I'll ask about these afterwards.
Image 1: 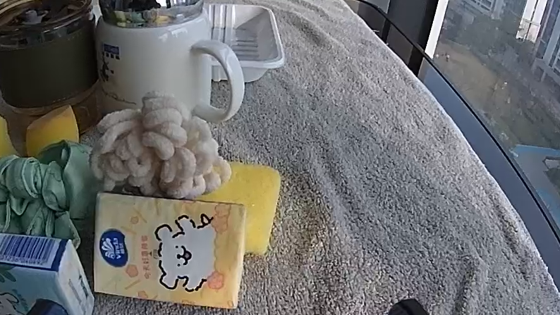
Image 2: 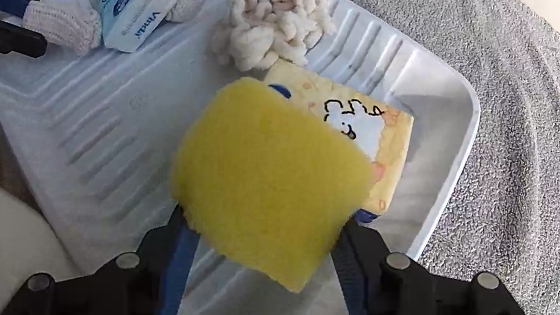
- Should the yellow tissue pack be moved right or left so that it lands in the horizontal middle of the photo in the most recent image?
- Left.
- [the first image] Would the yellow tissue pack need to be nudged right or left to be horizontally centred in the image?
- Right.
